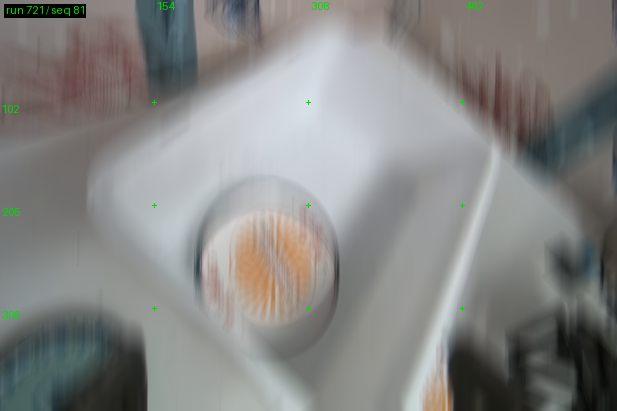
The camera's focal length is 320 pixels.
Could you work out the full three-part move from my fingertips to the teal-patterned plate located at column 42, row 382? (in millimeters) left by 236 / down by 213 / forward by 123
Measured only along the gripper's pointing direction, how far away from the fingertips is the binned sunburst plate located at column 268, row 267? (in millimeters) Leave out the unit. 242
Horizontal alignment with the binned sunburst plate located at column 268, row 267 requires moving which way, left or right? left
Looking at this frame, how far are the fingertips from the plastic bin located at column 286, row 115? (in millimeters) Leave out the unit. 450
